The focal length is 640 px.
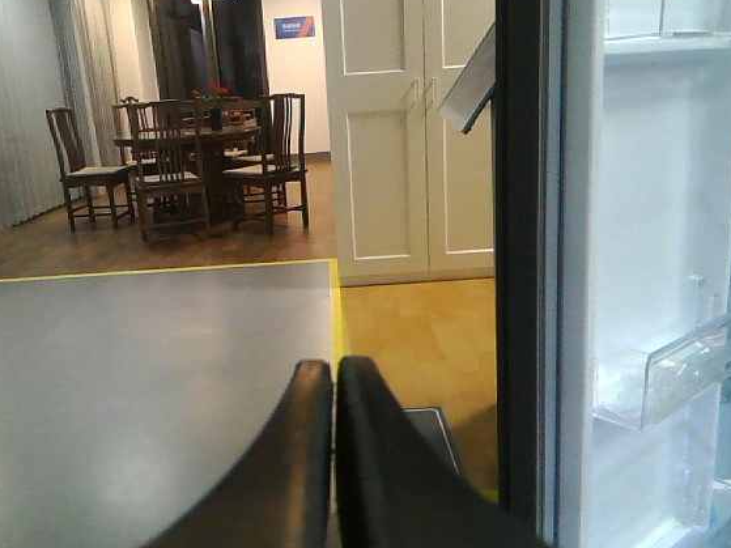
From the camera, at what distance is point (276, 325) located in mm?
3014

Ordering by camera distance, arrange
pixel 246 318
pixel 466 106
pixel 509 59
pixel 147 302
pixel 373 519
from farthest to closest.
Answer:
pixel 147 302 → pixel 246 318 → pixel 466 106 → pixel 509 59 → pixel 373 519

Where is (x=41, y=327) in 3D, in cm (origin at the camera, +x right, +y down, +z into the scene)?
(-162.2, 26.8, 319.4)

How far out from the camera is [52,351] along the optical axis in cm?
288.1

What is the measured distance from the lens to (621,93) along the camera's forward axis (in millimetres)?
681

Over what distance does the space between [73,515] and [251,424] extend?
0.597 meters

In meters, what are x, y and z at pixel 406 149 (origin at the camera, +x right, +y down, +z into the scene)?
(0.223, -0.683, 3.535)

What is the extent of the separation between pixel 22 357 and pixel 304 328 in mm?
1249

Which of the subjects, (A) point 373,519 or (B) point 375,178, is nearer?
(A) point 373,519

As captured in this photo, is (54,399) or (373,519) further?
(54,399)

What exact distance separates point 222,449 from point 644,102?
1.655m

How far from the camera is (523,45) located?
0.630m

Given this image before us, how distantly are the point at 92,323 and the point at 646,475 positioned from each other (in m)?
2.892

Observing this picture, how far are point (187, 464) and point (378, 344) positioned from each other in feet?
3.618

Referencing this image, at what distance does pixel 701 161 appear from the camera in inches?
31.68

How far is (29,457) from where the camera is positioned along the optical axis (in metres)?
2.022

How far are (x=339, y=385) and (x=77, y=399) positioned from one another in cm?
255.9

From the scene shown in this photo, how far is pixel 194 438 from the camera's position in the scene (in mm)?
2075

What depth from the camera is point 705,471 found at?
0.935 metres

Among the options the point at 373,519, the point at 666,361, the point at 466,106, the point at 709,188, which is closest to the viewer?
the point at 373,519

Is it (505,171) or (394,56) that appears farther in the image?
(394,56)

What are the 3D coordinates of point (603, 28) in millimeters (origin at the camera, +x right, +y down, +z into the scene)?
(217, -226, 599)

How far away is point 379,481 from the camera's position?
0.261 ft
